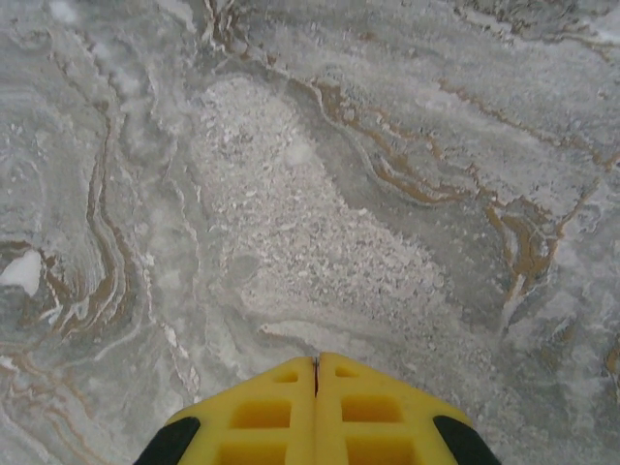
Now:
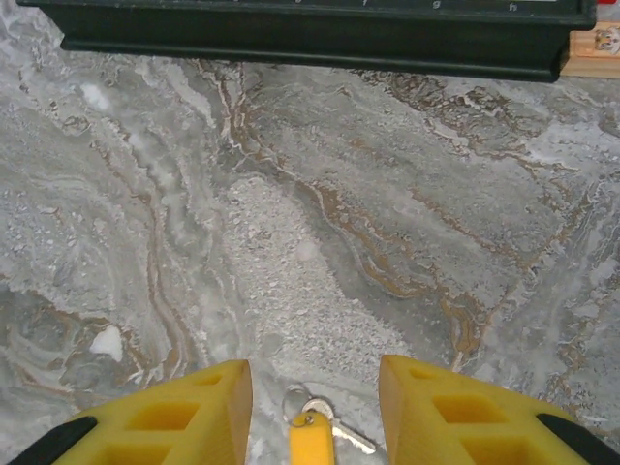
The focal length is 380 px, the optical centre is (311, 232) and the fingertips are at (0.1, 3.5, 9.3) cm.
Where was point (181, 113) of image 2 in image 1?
[158, 20]
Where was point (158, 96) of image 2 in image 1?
[134, 6]
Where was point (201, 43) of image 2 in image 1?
out of view
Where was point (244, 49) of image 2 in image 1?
out of view
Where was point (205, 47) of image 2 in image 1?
out of view
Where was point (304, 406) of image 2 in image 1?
[282, 355]
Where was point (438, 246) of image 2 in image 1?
[478, 142]
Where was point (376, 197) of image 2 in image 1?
[391, 91]
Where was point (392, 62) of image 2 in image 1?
out of view
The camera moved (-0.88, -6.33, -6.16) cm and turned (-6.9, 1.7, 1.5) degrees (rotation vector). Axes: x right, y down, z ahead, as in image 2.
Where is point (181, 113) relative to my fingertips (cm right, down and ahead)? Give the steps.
In image 1: (158, 20)
Lens distortion: small
Corrected for the turn = (158, 20) rotated by (6.9, -1.7, -1.5) degrees = (125, -43)
Parallax in y = -43 - 113 = -156 px
Pixels from centre = -43 - 232 = -275 px
Depth = (focal length * move down - pixels from centre * move ahead) / parallax = (380 * (-6.33) - (-275) * (-6.16)) / (-156) = (-2405.4 - 1694) / (-156) = -4099.4 / (-156) = 26.3 cm
Right of the camera = (x - centre x) * depth / focal length = (181 - 311) * 26.3 / 380 = -9.0 cm
Down from the camera = (y - centre y) * depth / focal length = (113 - 232) * 26.3 / 380 = -8.2 cm
Offset = (right, down, depth) - fingertips = (-9.0, -8.2, 26.3) - (0.1, 3.5, 9.3) = (-9.1, -11.7, 17.0) cm
Would closing now pinch that exact spot? no
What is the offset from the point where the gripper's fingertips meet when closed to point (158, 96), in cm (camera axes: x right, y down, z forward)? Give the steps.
In image 1: (134, 6)
Lens distortion: small
Corrected for the turn = (134, 6) rotated by (6.9, -1.7, -1.5) degrees = (97, -60)
Parallax in y = -60 - 96 = -156 px
Pixels from centre = -60 - 232 = -292 px
Depth = (focal length * move down - pixels from centre * move ahead) / parallax = (380 * (-6.33) - (-292) * (-6.16)) / (-156) = (-2405.4 - 1798.72) / (-156) = -4204.12 / (-156) = 26.9 cm
Right of the camera: about -11.0 cm
Down from the camera: about -9.8 cm
Offset = (right, down, depth) - fingertips = (-11.0, -9.8, 26.9) - (0.1, 3.5, 9.3) = (-11.1, -13.3, 17.6) cm
Would closing now pinch that exact spot? no
